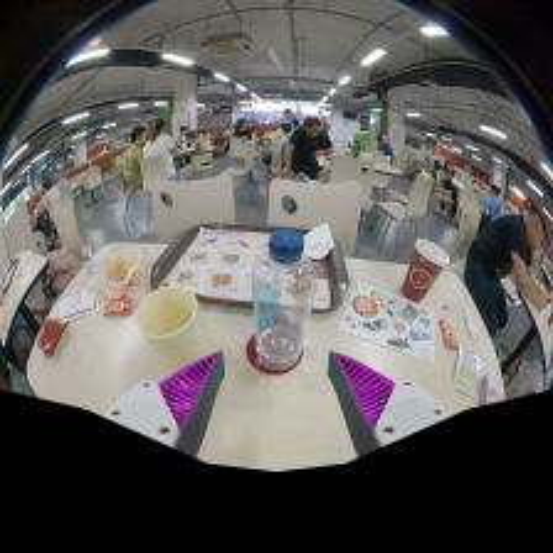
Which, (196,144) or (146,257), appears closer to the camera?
(146,257)

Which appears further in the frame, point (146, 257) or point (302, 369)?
point (146, 257)

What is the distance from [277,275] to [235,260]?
31.9cm

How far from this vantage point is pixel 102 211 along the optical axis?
10.069 feet

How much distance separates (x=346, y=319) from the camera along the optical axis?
0.384m

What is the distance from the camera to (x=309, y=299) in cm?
21.0

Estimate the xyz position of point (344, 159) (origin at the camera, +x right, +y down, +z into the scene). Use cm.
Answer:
(52.5, -91.7, 147.0)

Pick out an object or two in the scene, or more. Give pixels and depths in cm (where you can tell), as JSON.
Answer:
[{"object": "tray", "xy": [228, 260], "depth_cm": 49.5}, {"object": "table you see white chairs", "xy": [317, 213], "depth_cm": 72.0}, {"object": "red coaster", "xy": [257, 359]}, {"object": "red paper cup", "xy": [425, 267], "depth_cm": 36.1}, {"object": "yellow bowl", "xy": [166, 314], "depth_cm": 29.7}, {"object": "printed paper mat", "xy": [391, 319], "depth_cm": 38.4}]

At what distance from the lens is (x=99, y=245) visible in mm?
2109

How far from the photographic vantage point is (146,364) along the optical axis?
287 millimetres

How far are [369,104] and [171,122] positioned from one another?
6.268 m

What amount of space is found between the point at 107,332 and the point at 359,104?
7.544 meters

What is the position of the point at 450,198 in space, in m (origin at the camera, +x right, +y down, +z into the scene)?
(3.257, -1.444, 2.843)

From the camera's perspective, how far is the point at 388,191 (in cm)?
214.3

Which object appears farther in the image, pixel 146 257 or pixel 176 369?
pixel 146 257

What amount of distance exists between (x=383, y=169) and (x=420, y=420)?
227.2 centimetres

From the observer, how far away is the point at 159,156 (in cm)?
165.5

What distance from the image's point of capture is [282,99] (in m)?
4.966
